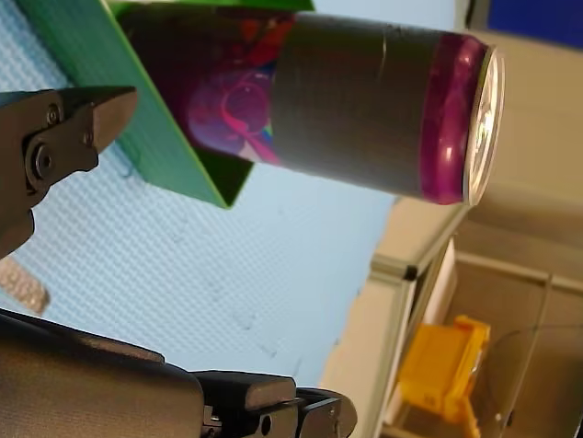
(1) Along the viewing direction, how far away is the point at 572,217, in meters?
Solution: 2.294 meters.
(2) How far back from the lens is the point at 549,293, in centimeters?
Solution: 215.0 centimeters.
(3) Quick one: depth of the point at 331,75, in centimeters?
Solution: 23.1 centimeters.
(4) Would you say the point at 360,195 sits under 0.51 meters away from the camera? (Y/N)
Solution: N.
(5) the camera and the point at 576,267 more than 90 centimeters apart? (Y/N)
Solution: Y.
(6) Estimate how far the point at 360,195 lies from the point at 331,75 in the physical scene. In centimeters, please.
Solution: 42.5 centimeters.
